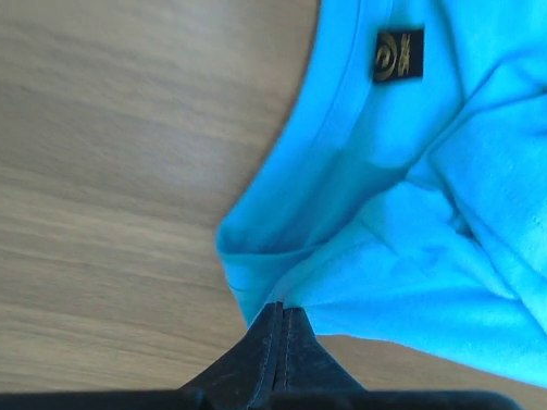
The small black cloth label measures 16 millimeters across.
Seen from the camera, the small black cloth label lies at a depth of 141 millimeters.
